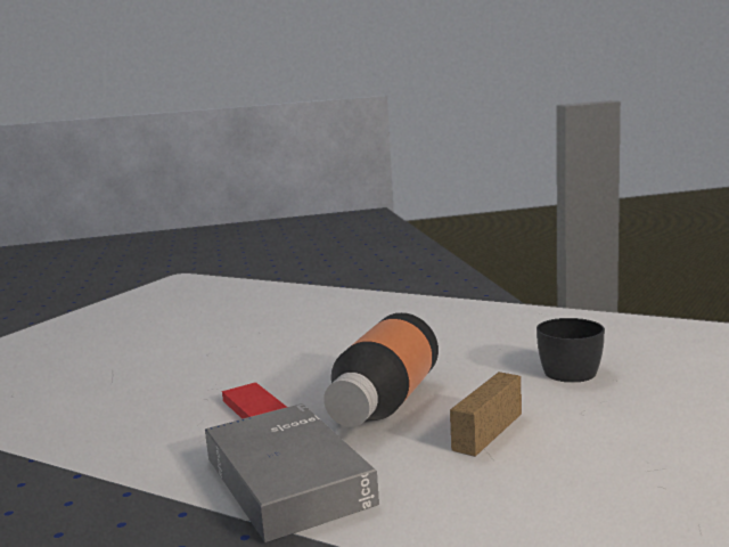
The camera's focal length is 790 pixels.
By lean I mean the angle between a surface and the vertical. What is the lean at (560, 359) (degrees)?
8°.
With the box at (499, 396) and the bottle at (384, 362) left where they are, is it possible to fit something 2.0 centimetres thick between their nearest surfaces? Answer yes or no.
Yes.
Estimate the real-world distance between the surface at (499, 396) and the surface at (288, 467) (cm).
13.6 centimetres.
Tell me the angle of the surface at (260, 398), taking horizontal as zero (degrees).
0°.
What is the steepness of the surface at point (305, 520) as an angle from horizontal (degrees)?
90°.
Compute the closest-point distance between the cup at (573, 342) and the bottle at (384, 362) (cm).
6.9 centimetres.
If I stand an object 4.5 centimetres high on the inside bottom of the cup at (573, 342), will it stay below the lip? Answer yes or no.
No.
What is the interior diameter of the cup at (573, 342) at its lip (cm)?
4.3 centimetres.
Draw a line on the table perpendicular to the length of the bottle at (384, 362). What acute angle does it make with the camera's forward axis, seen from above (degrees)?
67°.
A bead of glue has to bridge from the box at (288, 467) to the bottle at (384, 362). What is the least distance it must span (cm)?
0.8 centimetres.
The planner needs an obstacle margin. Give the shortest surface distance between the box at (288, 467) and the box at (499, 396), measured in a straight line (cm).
6.2 centimetres.
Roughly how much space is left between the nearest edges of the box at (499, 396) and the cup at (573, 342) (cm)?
5.6 centimetres.
